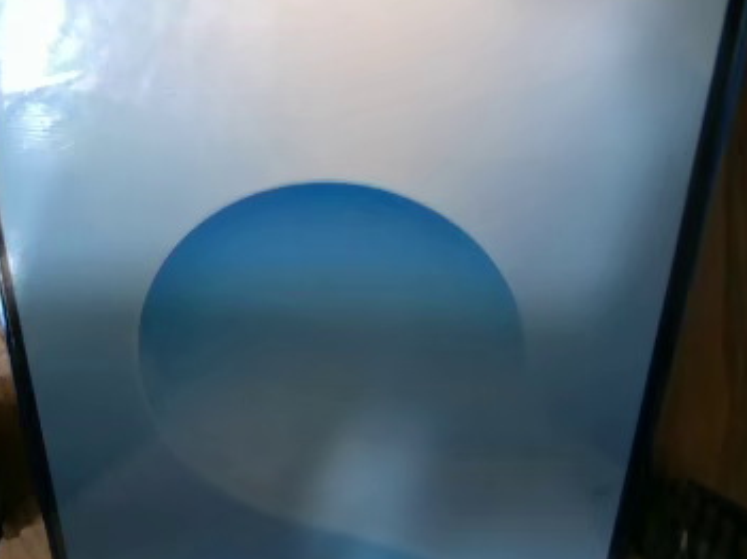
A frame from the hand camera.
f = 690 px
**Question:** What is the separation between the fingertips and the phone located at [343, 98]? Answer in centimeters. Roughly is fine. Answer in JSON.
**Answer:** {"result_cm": 6}

